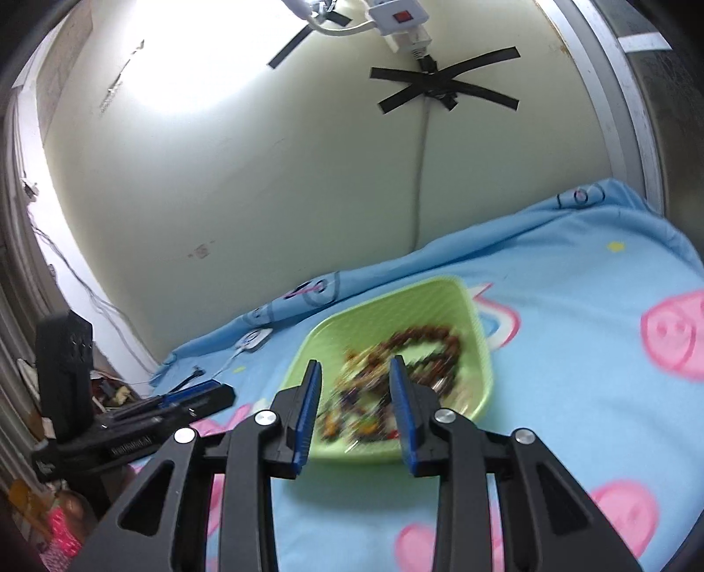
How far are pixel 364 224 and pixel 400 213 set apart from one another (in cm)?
5.7

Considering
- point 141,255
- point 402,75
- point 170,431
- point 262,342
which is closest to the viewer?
point 170,431

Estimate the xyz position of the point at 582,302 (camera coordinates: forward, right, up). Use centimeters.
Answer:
(18.0, 20.6, -0.2)

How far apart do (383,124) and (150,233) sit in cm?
53.8

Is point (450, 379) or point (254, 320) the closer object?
point (450, 379)

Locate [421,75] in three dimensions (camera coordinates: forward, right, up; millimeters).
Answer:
(256, 88, 296)

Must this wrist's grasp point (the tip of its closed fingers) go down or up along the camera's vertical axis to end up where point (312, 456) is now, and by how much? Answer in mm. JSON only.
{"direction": "down", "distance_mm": 61}

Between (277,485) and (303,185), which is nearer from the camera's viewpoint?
(277,485)

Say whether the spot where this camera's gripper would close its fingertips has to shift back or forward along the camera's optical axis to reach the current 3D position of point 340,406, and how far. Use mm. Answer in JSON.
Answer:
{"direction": "forward", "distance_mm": 106}

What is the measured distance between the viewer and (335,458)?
14.2 cm

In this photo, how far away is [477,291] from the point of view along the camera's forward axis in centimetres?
28.0

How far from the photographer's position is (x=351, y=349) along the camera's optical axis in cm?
30.4

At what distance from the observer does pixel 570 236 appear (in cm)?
25.1

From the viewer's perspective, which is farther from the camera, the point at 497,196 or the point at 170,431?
the point at 497,196

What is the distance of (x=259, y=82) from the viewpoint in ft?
0.959

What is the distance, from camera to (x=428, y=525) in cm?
11.7

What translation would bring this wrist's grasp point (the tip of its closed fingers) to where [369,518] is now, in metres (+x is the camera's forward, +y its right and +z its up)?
(0.009, 0.009, -0.111)

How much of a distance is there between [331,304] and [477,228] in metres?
0.248

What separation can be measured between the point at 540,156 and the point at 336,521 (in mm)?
480

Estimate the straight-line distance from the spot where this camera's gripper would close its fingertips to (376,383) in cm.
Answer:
10.4

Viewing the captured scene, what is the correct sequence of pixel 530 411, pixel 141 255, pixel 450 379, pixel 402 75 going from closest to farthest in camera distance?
pixel 530 411 < pixel 450 379 < pixel 402 75 < pixel 141 255

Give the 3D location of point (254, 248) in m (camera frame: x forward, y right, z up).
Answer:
(0.453, -0.177, 0.091)

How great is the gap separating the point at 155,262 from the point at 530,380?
0.715 m

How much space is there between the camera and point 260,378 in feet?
1.229

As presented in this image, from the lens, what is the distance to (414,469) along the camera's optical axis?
6.2 centimetres

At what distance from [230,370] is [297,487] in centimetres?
32.4

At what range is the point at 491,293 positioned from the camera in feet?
0.873
